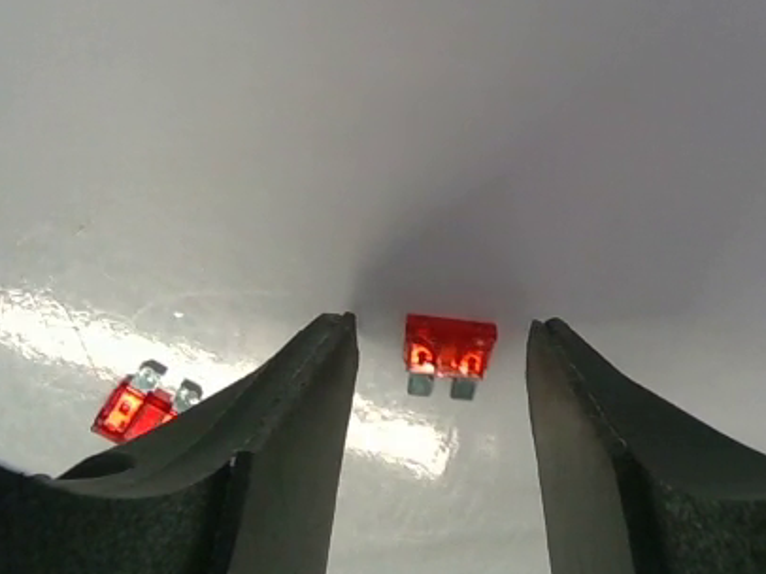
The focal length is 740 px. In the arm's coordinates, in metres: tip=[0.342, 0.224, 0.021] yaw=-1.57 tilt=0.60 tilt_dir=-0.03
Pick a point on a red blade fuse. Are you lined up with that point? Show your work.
Red blade fuse: pixel (442, 346)
Where the gripper would land, going straight down: (427, 317)
Error right in the image ≈ 0.003 m
Error up in the image ≈ -0.006 m
Image right, in the arm's axes = (cos(yaw), sin(yaw)) = (cos(-1.57), sin(-1.57)) = (0.001, -1.000)
Image up, in the arm's axes = (-sin(yaw), cos(yaw)) = (1.000, 0.001)
Move = error right × image right + error up × image up = 0.003 × (0.001, -1.000) + (-0.006) × (1.000, 0.001) = (-0.006, -0.003) m
Goal = tip + move = (0.342, 0.224) + (-0.006, -0.003) = (0.336, 0.221) m
Length of the move = √((-0.006)² + (-0.003)²) = 0.007 m
Lined up (within 0.02 m)? 0.007 < 0.02, so yes
